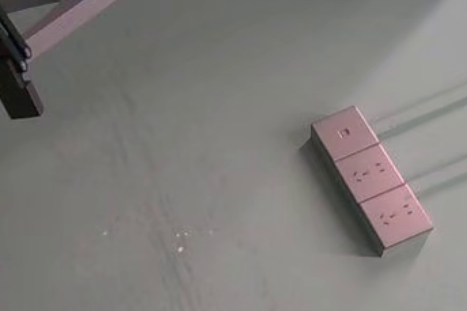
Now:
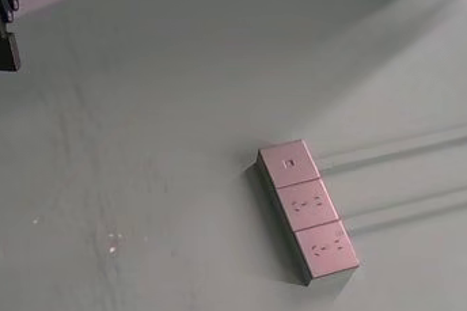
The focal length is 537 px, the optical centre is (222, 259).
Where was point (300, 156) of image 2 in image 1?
[355, 124]
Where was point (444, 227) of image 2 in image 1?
out of view
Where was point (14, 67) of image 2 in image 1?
[37, 112]
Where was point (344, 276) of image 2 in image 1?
[418, 240]
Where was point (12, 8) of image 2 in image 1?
[25, 57]
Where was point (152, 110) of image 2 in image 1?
[199, 104]
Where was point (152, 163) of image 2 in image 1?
[207, 157]
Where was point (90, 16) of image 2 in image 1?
[126, 23]
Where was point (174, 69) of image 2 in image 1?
[215, 59]
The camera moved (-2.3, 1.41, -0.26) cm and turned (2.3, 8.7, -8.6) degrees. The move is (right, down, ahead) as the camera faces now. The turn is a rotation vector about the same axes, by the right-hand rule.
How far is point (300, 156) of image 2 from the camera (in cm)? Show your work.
Match in image 1: (355, 124)
Lens distortion: small
Corrected for the turn = (355, 124) rotated by (-2.3, -8.7, 8.6) degrees = (287, 165)
Shift in x = 287 − 300 = -13 px
Pixels from centre = 287 − 222 = 65 px
Depth = (focal length × move right − pixels from centre × move ahead) / shift = (537 × (-2.3) − 65 × (-0.26)) / (-13) = (-1235.1 − (-16.9)) / (-13) = -1218.2 / (-13) = 93.7 cm
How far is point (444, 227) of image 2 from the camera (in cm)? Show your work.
Match in image 1: out of view, so can't triangulate
Estimated depth ≈ 92.9 cm
